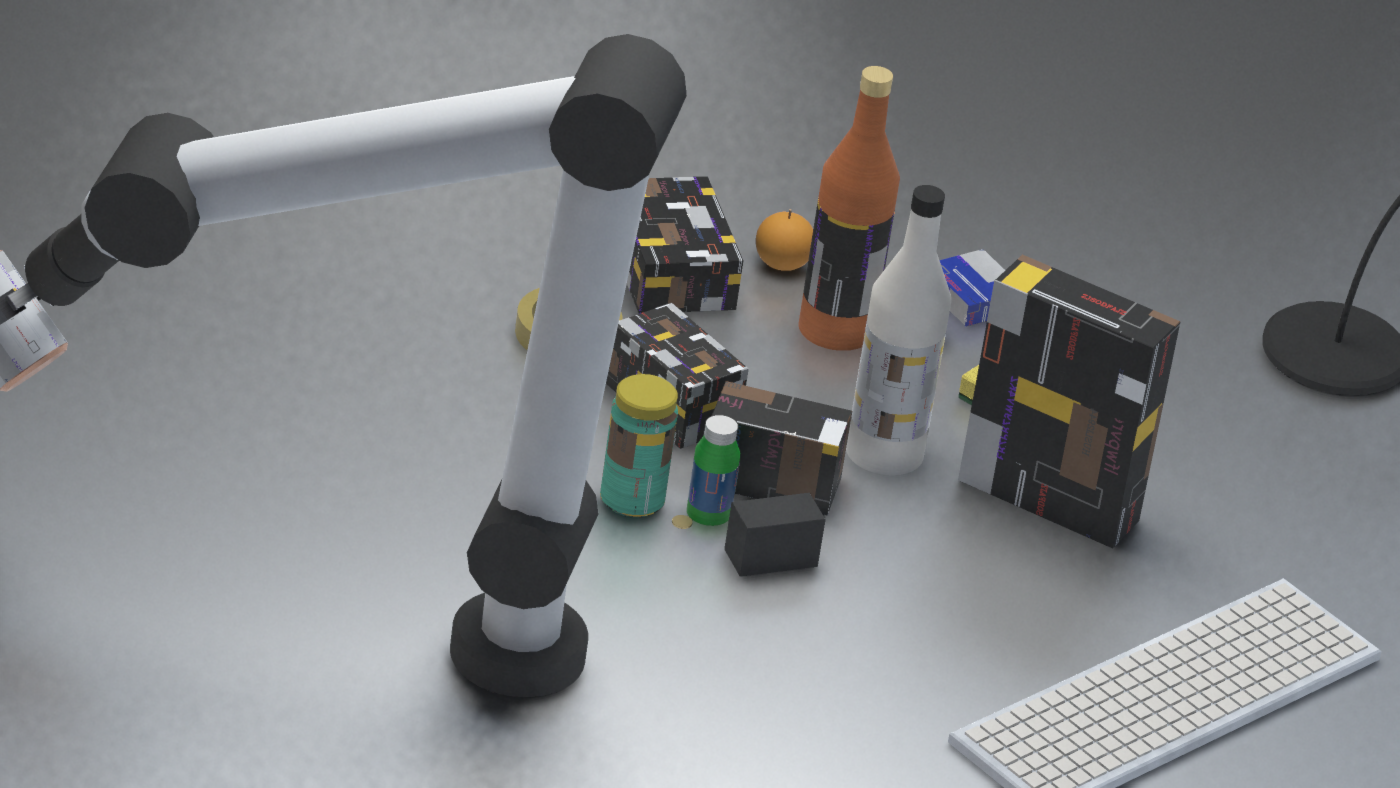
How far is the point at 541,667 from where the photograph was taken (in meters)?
4.93

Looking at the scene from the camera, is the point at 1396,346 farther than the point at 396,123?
Yes

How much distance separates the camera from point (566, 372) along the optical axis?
475.9 centimetres

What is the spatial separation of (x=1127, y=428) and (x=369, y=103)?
0.99 m

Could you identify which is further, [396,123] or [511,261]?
[511,261]

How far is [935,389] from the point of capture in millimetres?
5263

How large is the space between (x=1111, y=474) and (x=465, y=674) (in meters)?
0.67

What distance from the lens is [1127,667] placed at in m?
5.06

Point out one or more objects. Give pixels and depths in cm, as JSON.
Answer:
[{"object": "box", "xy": [684, 249], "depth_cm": 545.1}, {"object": "bottle", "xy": [902, 348], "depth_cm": 520.1}]

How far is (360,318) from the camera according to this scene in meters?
5.39

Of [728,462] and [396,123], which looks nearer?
[396,123]

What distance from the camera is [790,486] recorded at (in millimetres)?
5213

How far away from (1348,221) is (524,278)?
897 mm

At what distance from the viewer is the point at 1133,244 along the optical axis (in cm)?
566.8

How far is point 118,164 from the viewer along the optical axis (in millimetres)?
4662

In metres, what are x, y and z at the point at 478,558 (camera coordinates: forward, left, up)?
(4.873, 0.196, -0.146)

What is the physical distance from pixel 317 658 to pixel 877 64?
4.045 feet

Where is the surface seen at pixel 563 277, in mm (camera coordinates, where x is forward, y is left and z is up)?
(4707, 117, 100)
